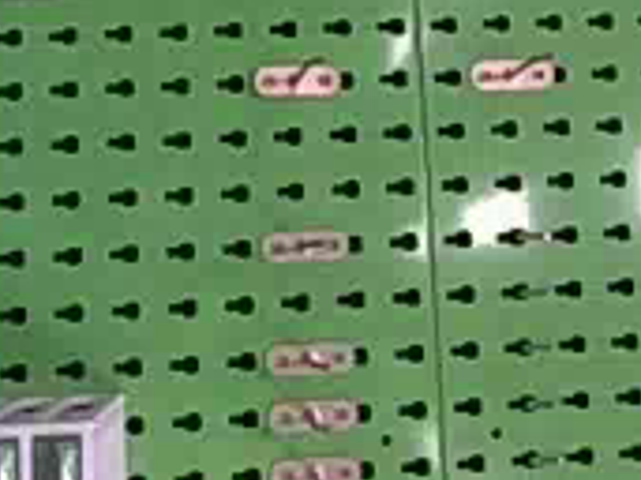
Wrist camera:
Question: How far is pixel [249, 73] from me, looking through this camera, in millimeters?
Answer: roughly 731 mm

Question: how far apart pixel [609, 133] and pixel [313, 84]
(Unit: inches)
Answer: roughly 11.4 in

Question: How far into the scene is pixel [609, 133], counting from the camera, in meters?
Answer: roughly 0.784 m

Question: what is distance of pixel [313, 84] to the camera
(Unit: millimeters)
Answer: roughly 733 mm

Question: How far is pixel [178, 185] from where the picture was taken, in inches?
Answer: roughly 28.3 in

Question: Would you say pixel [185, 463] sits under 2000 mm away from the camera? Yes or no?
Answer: yes

